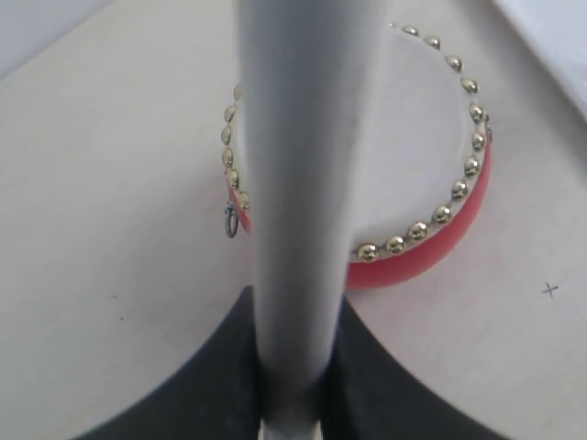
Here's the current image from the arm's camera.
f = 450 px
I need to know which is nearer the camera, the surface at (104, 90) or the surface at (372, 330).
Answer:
The surface at (372, 330).
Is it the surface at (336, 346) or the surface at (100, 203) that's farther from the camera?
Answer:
The surface at (100, 203).
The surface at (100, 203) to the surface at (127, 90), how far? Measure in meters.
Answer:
About 0.096 m.
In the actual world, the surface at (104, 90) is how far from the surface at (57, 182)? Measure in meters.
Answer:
About 0.084 m.
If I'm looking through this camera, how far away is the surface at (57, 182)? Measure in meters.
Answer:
About 0.357 m.
